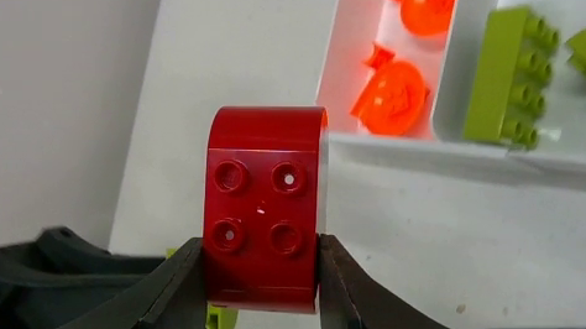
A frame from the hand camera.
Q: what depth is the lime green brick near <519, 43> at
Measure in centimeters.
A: about 21.9 cm
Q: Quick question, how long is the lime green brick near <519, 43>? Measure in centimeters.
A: about 6.2 cm
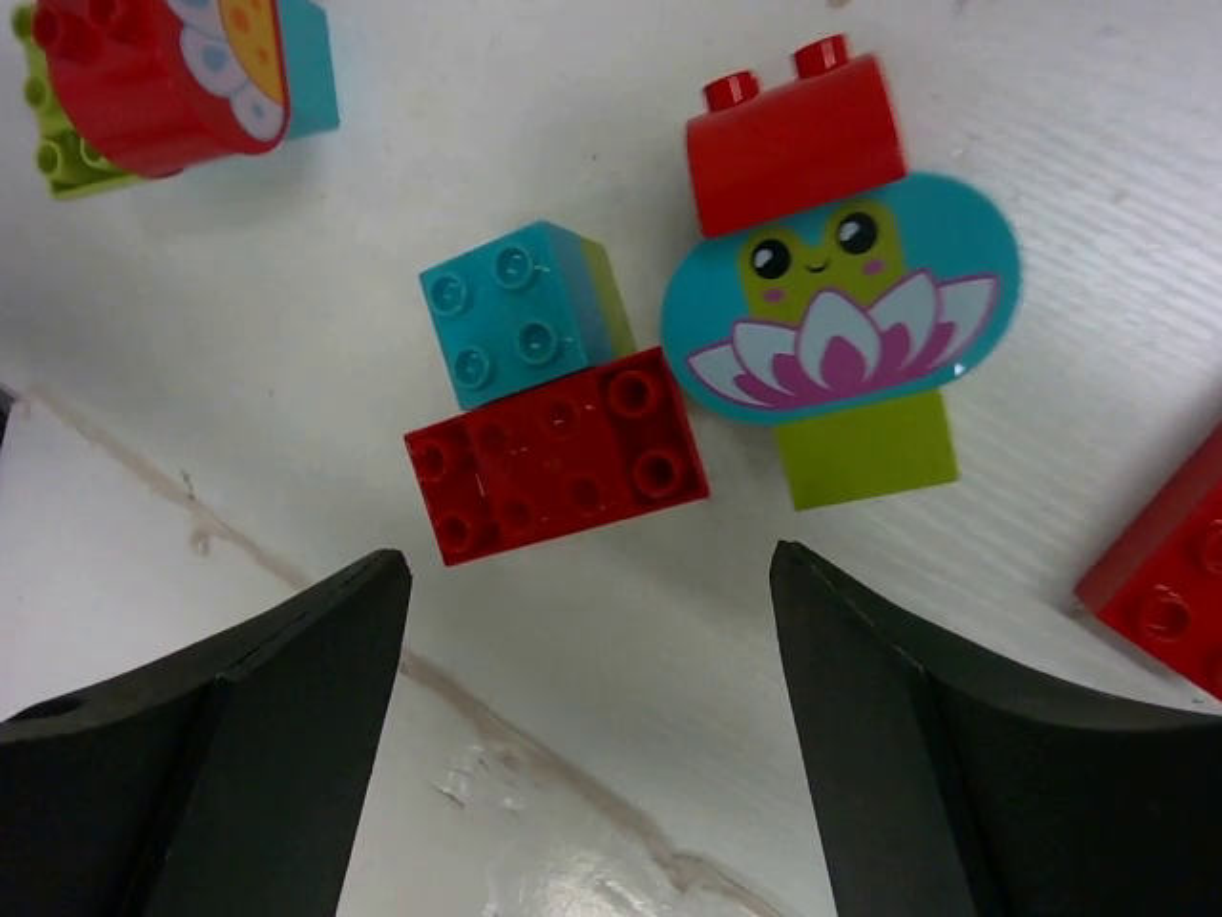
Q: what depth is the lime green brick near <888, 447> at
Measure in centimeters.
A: about 14.1 cm
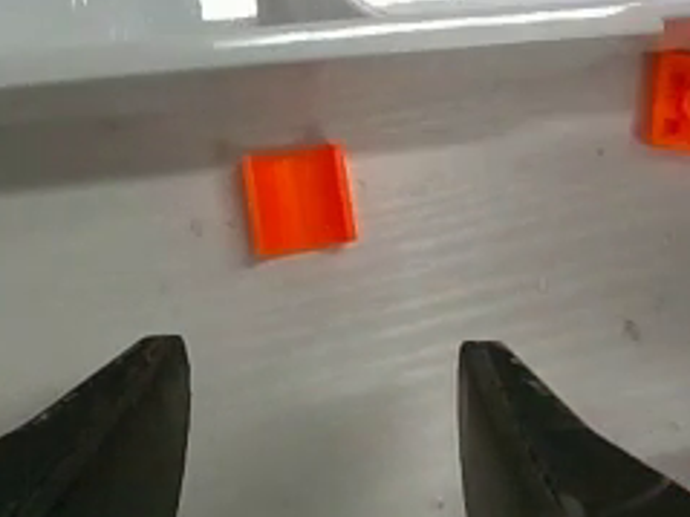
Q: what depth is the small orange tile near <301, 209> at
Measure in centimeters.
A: about 17.8 cm
